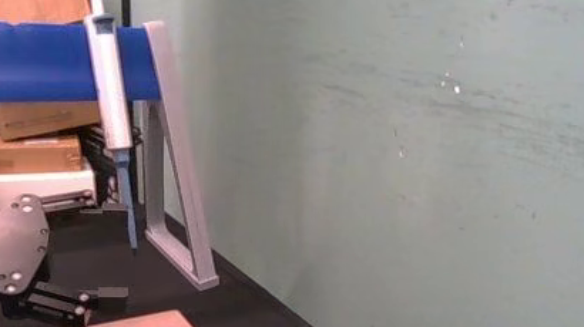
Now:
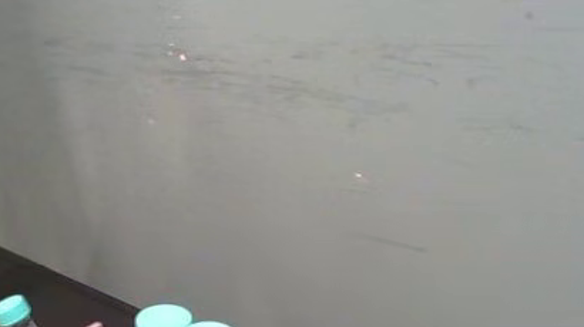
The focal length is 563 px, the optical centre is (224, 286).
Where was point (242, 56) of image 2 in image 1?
[535, 97]
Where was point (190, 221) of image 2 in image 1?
[418, 267]
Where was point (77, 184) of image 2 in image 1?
[303, 203]
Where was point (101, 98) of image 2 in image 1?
[351, 122]
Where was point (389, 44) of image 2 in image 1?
out of view
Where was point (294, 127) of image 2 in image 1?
[583, 188]
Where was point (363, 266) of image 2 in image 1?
out of view
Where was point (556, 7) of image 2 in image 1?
out of view
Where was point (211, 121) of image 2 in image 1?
[474, 165]
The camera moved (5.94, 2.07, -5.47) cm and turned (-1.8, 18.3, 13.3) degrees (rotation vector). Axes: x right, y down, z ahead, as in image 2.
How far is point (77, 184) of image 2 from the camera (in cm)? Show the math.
Same point in image 1: (303, 203)
Lens distortion: small
Corrected for the turn = (303, 203) rotated by (1.8, -18.3, -13.3) degrees = (99, 189)
Parallax in x = 99 − 77 = 22 px
Pixels from centre = 99 − 224 = -125 px
Depth = (focal length × move right − pixels from centre × move ahead) ÷ parallax = (563 × 5.94 − (-125) × (-5.47)) ÷ 22 = (3344.22 − 683.75) ÷ 22 = 2660.47 ÷ 22 = 120.9 cm
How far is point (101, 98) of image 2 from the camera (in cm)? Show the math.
Same point in image 1: (351, 122)
Lens distortion: small
Corrected for the turn = (351, 122) rotated by (1.8, -18.3, -13.3) degrees = (128, 100)
Parallax in x = 128 − 101 = 27 px
Pixels from centre = 128 − 224 = -96 px
Depth = (focal length × move right − pixels from centre × move ahead) ÷ parallax = (563 × 5.94 − (-96) × (-5.47)) ÷ 27 = (3344.22 − 525.12) ÷ 27 = 2819.1 ÷ 27 = 104.4 cm
